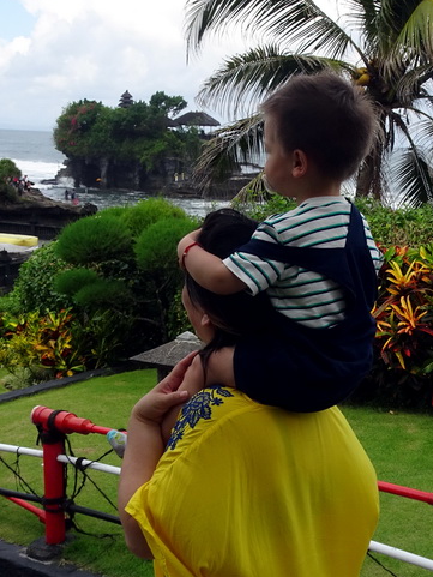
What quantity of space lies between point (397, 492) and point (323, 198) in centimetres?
211

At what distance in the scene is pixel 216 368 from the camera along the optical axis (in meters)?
1.92

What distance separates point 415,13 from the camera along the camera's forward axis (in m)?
11.9

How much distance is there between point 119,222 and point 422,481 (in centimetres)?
648

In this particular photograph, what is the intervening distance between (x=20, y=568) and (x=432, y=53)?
8763 mm

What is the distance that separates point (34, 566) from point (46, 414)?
81cm

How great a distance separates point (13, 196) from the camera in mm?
51170

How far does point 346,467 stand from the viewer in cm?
195

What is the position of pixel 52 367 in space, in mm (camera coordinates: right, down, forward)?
(-1909, 930, 10821)

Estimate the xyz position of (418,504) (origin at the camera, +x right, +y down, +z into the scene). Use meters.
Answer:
(1.17, 1.26, 5.24)

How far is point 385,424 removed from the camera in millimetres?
6933

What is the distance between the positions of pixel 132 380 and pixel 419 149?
652 centimetres

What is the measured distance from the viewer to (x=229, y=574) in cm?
181

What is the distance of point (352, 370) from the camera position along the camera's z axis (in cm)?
187

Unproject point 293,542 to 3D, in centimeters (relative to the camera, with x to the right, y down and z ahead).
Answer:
(16, 52, 186)

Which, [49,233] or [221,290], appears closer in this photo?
[221,290]

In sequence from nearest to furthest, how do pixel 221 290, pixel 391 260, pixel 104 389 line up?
pixel 221 290
pixel 391 260
pixel 104 389

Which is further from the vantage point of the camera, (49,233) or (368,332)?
(49,233)

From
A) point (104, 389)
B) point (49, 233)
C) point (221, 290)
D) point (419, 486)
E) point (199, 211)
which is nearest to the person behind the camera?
point (221, 290)

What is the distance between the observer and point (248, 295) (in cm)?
184

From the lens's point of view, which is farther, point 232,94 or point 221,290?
point 232,94

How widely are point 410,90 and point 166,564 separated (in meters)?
12.5

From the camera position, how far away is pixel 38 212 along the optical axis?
4524 centimetres
